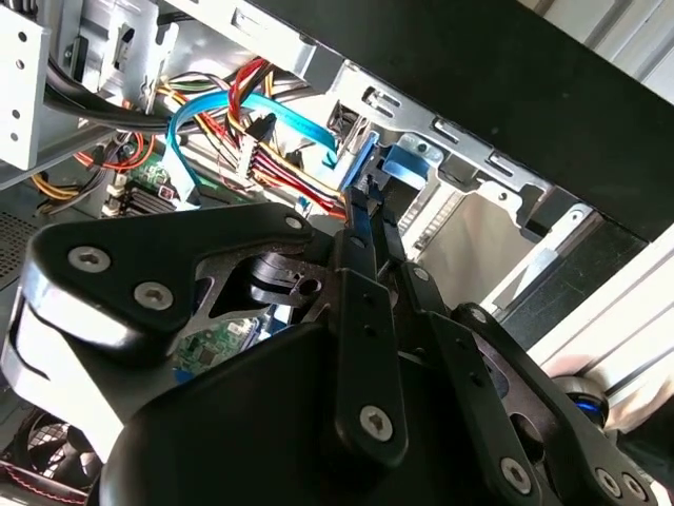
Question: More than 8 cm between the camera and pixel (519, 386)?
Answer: Yes

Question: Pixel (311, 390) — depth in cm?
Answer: 7 cm

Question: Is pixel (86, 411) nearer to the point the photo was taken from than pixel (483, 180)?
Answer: Yes

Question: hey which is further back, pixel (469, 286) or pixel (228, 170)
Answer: Pixel (228, 170)

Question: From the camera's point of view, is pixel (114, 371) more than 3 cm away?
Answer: Yes

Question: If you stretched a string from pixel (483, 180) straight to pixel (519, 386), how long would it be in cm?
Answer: 8 cm

